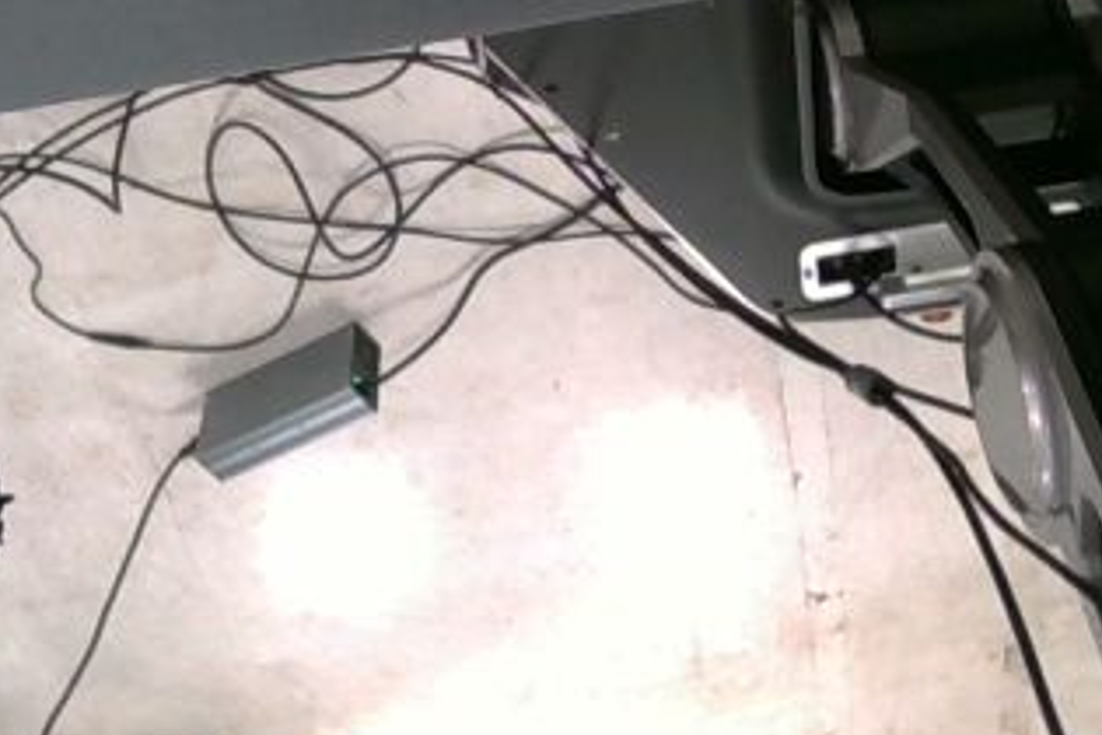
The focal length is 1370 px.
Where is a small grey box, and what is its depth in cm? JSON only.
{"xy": [281, 404], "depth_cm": 131.3}
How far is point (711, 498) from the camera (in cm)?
144.6
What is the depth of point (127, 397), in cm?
137.3
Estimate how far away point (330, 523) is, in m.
1.46
